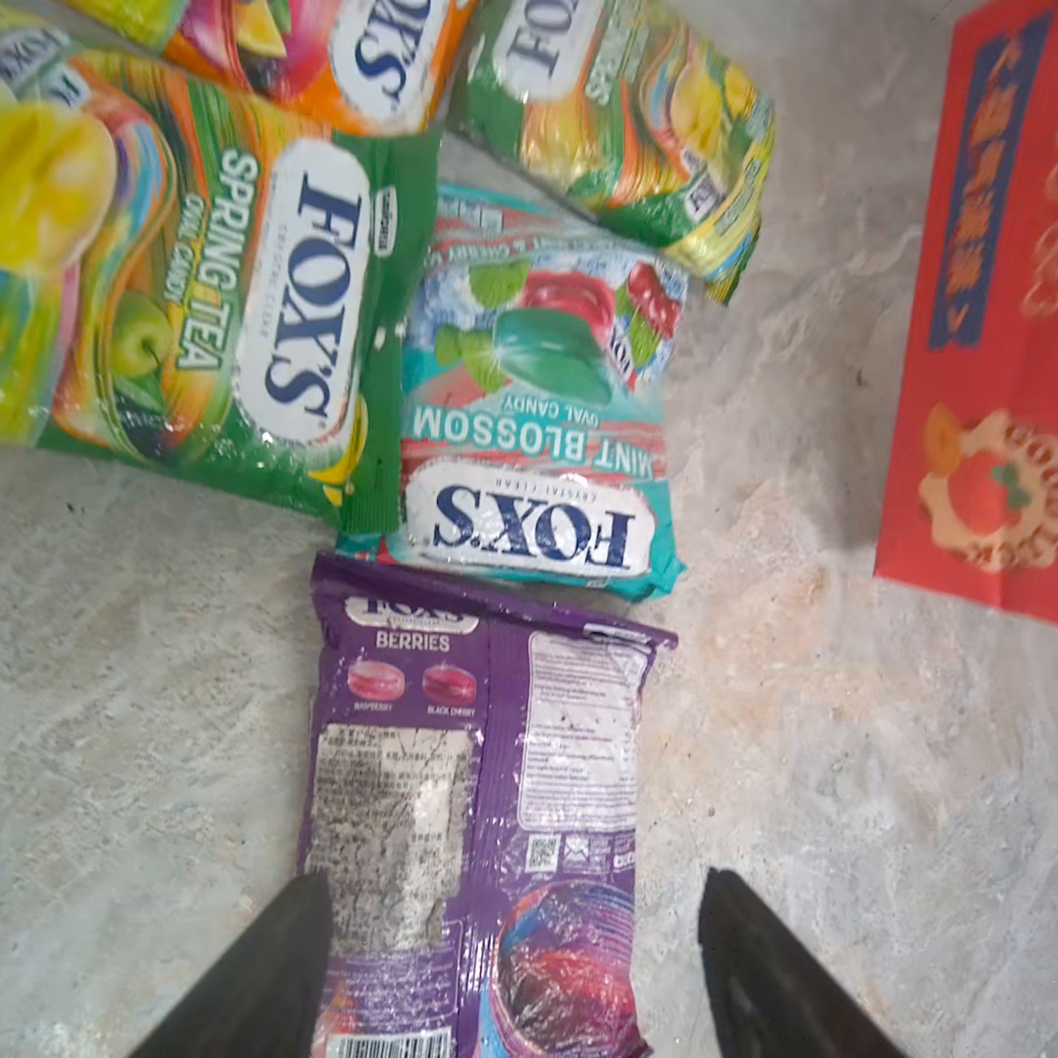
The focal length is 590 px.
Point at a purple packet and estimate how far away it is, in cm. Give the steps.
Pixel: (466, 831)
Endpoints: (306, 805), (634, 819)
Apparent span = √((634 - 306)² + (819 - 805)²) = 328 px
Physical span ≈ 11.0 cm
Distance from the camera = focal length · physical span / apparent span = 590 · 11.0 / 328 = 19.8 cm
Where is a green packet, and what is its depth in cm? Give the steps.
Pixel: (96, 258)
Endpoints: (74, 452), (151, 61)
Apparent span = √((151 - 74)² + (452 - 61)²) = 399 px
Physical span ≈ 11.3 cm
Distance from the camera = focal length · physical span / apparent span = 590 · 11.3 / 399 = 16.7 cm
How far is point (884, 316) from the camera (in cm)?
33.8
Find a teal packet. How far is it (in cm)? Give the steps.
Pixel: (542, 324)
Endpoints: (507, 579), (582, 224)
Apparent span = √((582 - 507)² + (579 - 224)²) = 363 px
Physical span ≈ 13.3 cm
Distance from the camera = focal length · physical span / apparent span = 590 · 13.3 / 363 = 21.6 cm
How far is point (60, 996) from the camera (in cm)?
16.6
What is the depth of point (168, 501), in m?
0.192
